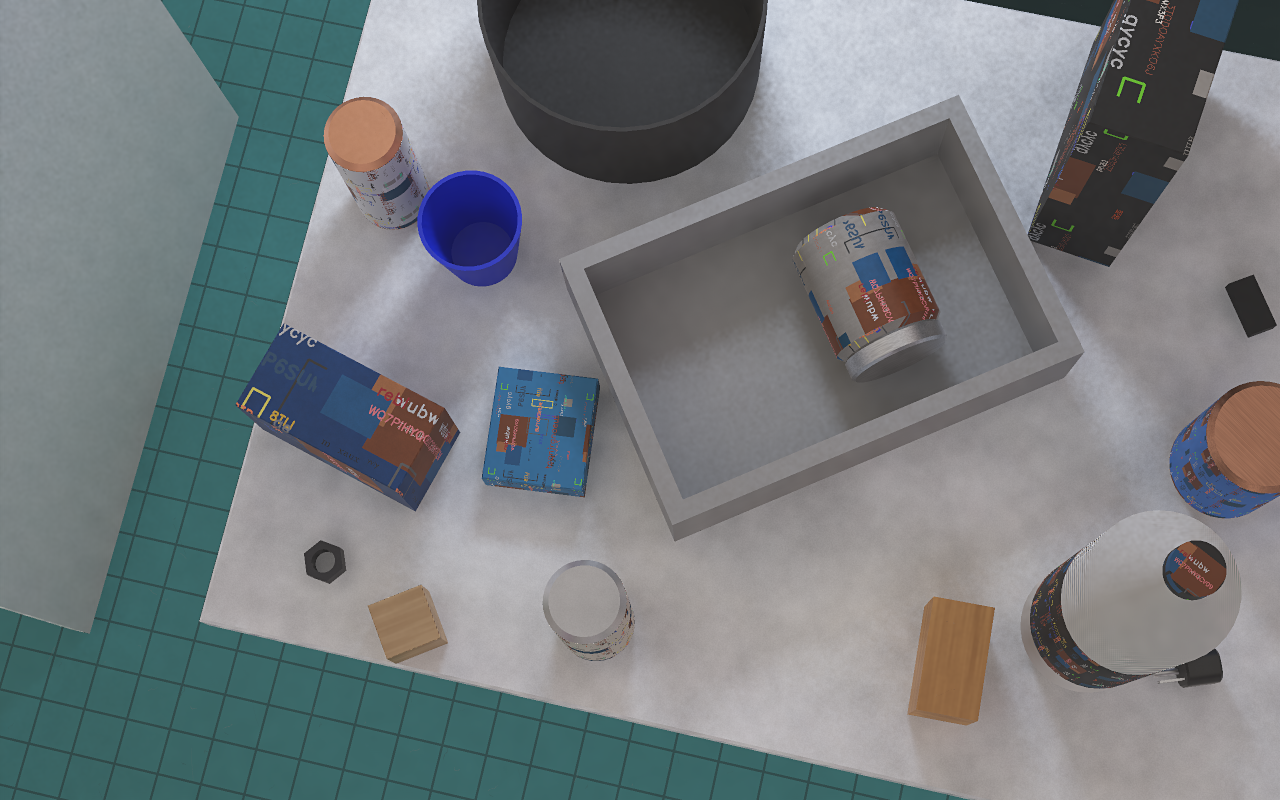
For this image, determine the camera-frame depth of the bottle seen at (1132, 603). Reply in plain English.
1.04m.

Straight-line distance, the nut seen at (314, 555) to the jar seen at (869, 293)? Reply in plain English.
About 0.43m.

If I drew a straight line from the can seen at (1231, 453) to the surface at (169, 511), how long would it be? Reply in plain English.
Looks like 1.20m.

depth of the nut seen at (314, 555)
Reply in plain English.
Somewhere near 1.32m.

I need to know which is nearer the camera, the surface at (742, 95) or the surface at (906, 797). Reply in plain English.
It's the surface at (742, 95).

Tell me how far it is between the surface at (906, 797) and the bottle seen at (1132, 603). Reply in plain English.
The distance is about 0.93m.

